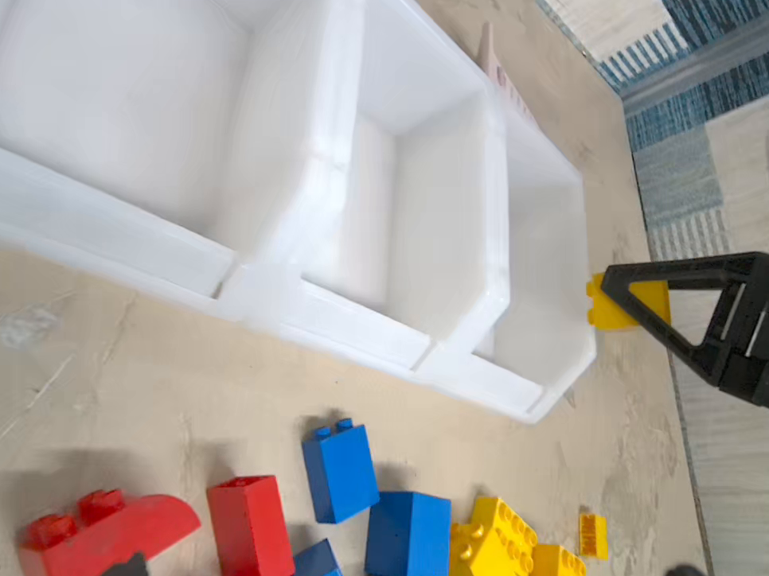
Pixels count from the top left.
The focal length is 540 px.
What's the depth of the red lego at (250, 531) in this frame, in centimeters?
I'd estimate 21.4 centimeters.
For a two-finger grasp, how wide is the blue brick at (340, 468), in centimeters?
Roughly 3.4 centimeters.
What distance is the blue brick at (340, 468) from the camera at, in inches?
Somewhere near 10.6 inches.
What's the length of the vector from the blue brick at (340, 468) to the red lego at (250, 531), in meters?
Best guess: 0.064 meters.
